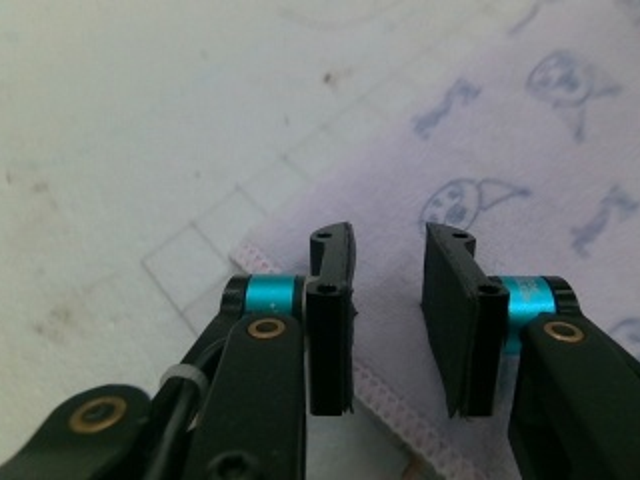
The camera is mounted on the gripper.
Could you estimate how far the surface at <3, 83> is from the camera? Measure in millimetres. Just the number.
192
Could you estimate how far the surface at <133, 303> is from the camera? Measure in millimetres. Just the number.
134
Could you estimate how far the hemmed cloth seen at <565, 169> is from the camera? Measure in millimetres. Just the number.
135
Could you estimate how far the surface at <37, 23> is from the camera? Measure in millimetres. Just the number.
213
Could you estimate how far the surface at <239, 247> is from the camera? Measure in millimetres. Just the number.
137
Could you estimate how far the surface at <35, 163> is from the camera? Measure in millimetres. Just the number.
167
